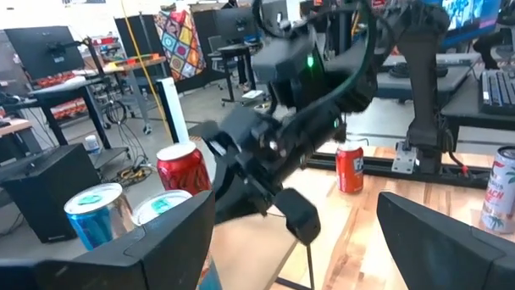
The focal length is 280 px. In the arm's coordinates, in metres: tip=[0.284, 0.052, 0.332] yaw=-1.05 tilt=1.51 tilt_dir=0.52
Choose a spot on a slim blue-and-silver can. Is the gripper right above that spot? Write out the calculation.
Slim blue-and-silver can: at (96, 209)
Going straight down, the gripper lands: below the picture
Offset right in the picture: about -0.180 m
Offset up in the picture: about 0.120 m
Picture right, in the arm's axes = (cos(yaw), sin(yaw)) = (cos(-1.05), sin(-1.05)) = (0.498, -0.867)
Picture up, in the arm's axes = (-sin(yaw), cos(yaw)) = (0.867, 0.498)
Move = offset right * picture right + offset up * picture up = -0.180 * (0.498, -0.867) + 0.120 * (0.867, 0.498) = (0.014, 0.216) m
Goal = tip + move = (0.284, 0.052) + (0.014, 0.216) = (0.298, 0.268) m
Length of the move = sqrt(0.014^2 + 0.216^2) = 0.216 m
Lined up (within 0.02 m)? 0.216 >= 0.02, so no
